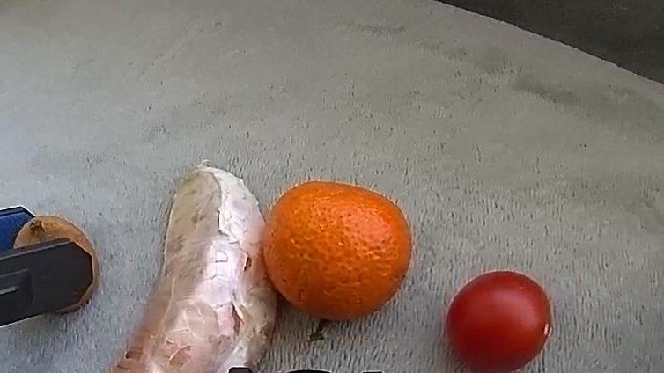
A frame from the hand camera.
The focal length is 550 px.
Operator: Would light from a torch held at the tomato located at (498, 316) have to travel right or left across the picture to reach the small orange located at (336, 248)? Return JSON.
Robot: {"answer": "left"}
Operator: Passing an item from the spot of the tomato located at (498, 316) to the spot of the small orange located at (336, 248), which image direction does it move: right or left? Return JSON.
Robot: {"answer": "left"}
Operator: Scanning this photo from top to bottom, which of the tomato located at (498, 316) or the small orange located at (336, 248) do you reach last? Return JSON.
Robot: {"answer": "the tomato"}
